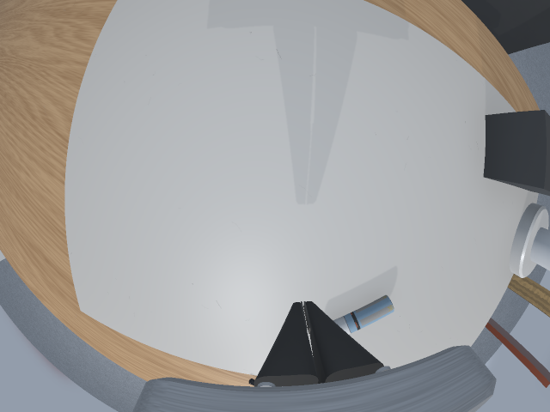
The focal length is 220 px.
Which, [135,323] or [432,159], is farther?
[135,323]

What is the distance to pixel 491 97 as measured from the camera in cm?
10.3

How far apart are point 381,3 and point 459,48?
7.7 centimetres

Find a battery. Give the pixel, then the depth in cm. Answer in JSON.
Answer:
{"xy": [365, 315], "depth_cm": 12.5}

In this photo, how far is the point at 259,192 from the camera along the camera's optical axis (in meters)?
0.118

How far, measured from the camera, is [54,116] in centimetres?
10.3

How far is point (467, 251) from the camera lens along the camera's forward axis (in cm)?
13.2

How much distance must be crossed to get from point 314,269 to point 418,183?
8.7cm

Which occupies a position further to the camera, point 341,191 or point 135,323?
point 135,323

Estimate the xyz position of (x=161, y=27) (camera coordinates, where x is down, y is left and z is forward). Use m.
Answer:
(-0.115, 0.073, 0.094)

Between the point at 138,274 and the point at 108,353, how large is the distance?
6.02 inches

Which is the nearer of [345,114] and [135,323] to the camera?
[345,114]

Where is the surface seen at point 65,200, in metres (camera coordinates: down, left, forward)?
(-0.004, 0.166, 0.116)

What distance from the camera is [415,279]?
0.439 ft

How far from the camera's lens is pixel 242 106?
0.355 ft

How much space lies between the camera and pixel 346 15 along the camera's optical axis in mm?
95

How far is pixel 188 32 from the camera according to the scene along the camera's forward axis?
3.79 inches

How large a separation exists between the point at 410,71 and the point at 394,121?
0.040 m
